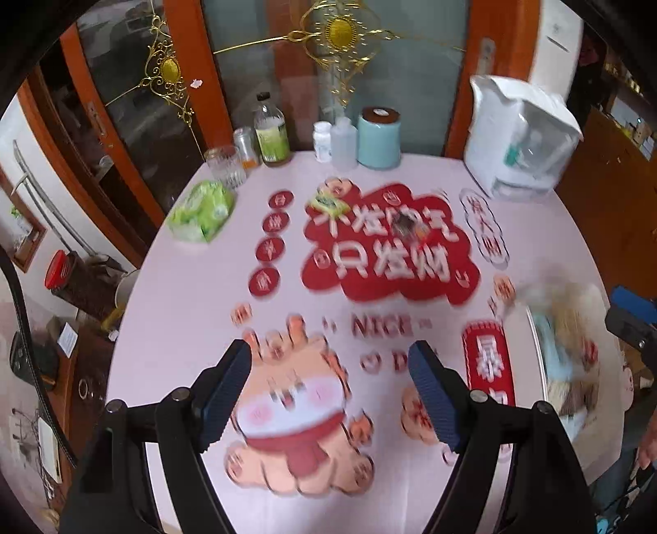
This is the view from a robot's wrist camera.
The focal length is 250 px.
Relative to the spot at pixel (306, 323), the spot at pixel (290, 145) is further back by 26.2 cm.
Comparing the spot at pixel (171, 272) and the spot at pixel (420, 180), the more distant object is the spot at pixel (420, 180).
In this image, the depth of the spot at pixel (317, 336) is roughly 36.9 cm.
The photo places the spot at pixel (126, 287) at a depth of 113.1 cm.
